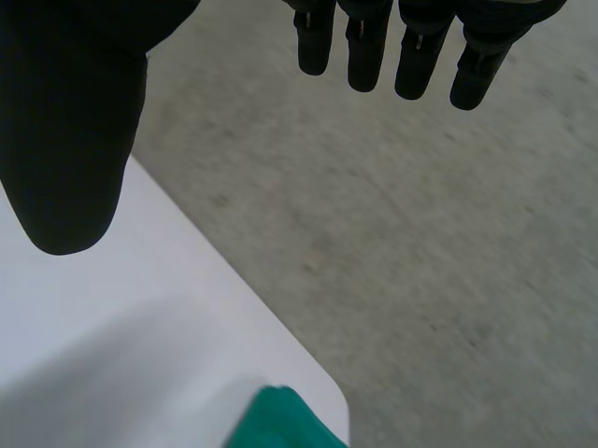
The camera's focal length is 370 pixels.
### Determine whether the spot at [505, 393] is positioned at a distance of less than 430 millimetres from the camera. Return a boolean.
False

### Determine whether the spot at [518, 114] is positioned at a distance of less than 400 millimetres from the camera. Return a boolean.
False

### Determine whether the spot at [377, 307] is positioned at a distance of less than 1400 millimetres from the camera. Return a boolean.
True

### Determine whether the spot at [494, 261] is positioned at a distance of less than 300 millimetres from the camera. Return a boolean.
False

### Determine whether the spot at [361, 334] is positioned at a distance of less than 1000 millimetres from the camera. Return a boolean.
True

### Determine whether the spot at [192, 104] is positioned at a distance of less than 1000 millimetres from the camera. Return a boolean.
True

